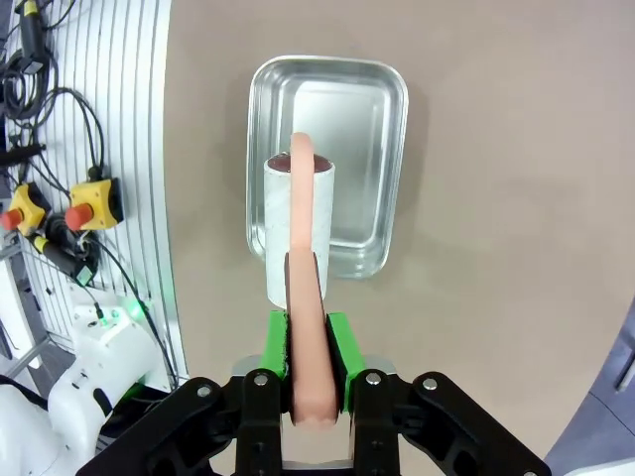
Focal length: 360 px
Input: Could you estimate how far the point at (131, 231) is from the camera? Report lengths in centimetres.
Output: About 57.5 centimetres.
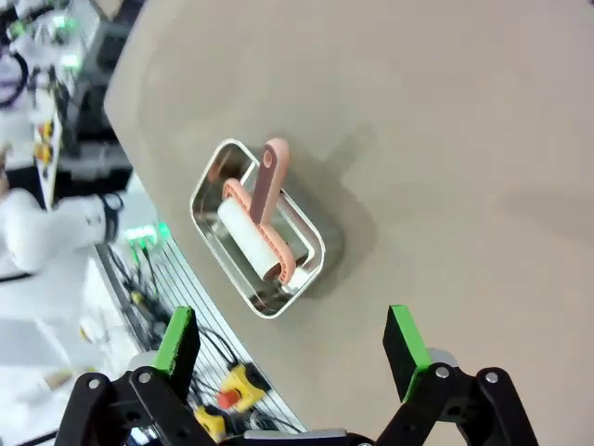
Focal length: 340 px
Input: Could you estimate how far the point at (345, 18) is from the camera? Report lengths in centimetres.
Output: About 32.0 centimetres.
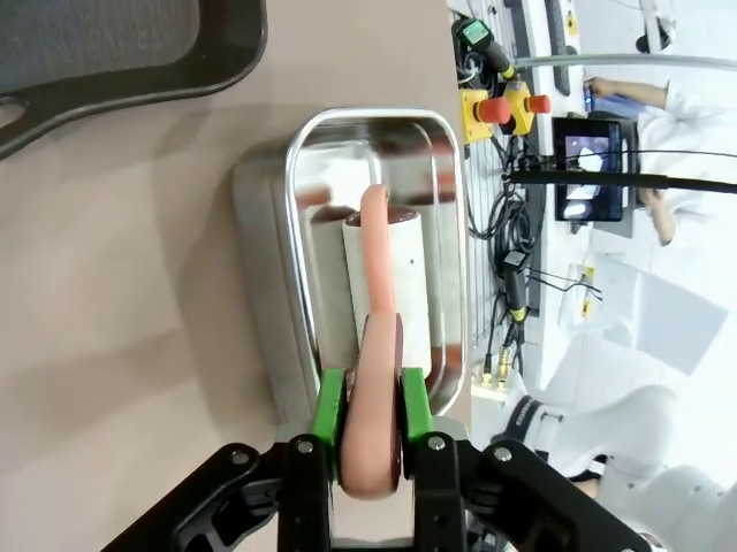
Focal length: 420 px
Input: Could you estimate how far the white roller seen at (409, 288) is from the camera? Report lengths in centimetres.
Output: About 22.3 centimetres.
